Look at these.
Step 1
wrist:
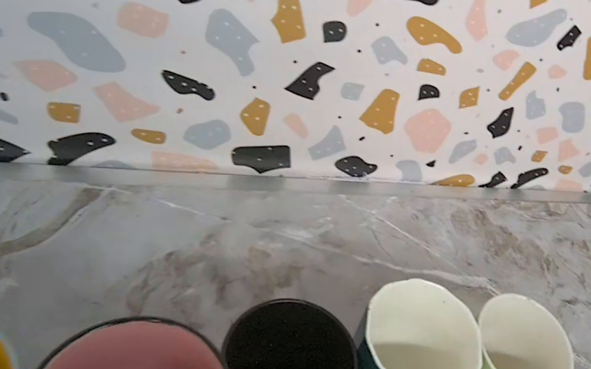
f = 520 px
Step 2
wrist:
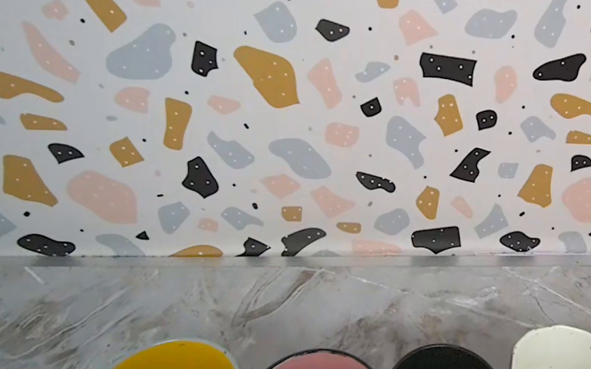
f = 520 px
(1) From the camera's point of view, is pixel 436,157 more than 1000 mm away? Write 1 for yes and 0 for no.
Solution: 0
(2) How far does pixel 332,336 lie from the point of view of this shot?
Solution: 492 mm
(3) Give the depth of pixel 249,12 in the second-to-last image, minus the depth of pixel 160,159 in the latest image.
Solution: -102 mm
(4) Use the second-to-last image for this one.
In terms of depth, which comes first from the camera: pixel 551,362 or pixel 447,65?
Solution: pixel 551,362
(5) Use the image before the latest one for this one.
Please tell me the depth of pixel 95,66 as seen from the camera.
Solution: 478 mm
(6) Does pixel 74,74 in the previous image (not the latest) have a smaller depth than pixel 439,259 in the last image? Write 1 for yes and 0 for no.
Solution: 1
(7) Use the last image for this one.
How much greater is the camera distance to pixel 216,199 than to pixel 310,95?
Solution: 77 mm
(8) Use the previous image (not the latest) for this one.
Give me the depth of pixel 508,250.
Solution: 554 mm
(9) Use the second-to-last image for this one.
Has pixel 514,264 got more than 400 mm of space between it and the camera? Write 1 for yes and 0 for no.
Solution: 1
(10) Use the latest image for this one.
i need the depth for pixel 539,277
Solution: 517 mm
